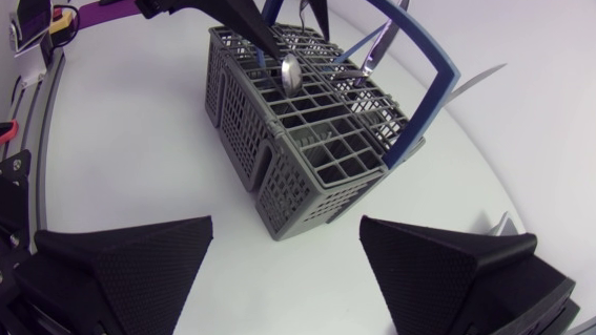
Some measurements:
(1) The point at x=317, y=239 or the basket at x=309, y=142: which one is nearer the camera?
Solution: the basket at x=309, y=142
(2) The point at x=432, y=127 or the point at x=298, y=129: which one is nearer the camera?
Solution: the point at x=298, y=129
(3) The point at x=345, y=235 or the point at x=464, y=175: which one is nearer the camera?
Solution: the point at x=345, y=235
